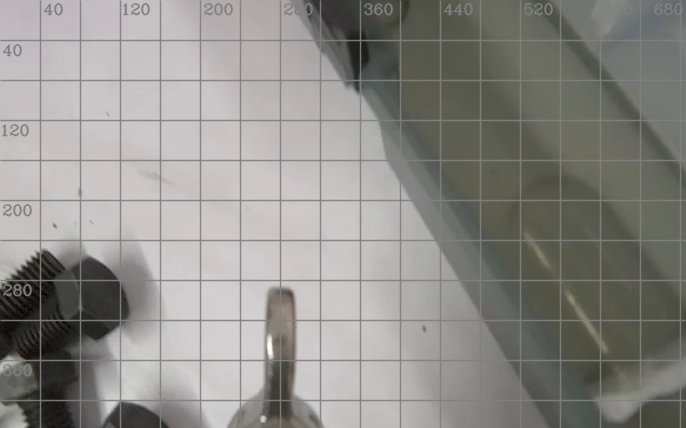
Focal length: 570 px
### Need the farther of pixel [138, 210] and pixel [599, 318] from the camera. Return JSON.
{"result": "pixel [138, 210]"}

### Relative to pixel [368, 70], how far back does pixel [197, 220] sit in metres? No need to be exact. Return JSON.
{"result_m": 0.05}

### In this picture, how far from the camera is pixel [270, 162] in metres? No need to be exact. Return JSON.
{"result_m": 0.18}

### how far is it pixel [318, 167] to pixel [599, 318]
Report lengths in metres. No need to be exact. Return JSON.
{"result_m": 0.09}

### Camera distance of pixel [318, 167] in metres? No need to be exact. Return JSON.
{"result_m": 0.18}

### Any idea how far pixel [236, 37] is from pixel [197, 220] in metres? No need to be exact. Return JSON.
{"result_m": 0.06}

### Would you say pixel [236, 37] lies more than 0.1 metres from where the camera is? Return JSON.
{"result": true}

